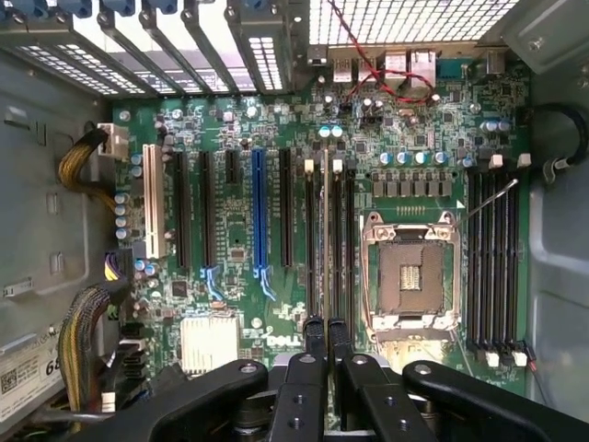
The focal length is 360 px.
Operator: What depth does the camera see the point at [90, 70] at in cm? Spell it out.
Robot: twenty-two centimetres
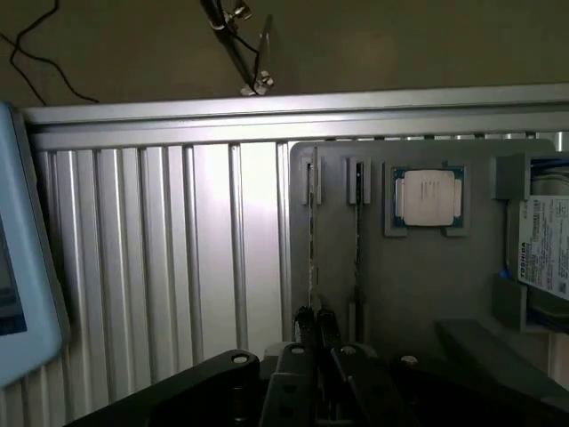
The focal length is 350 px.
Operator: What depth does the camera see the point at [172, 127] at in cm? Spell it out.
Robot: twenty-nine centimetres
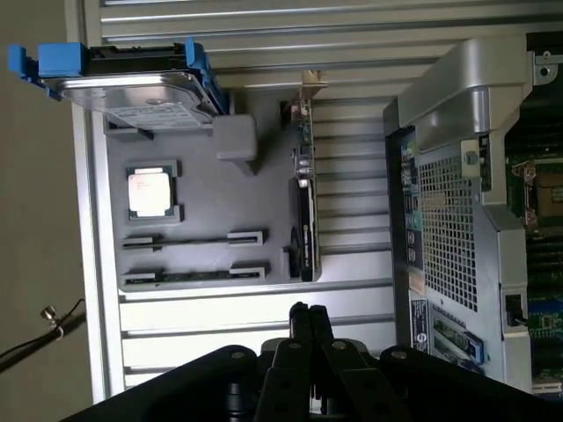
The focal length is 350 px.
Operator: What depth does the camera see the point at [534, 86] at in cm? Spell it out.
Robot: twenty-one centimetres
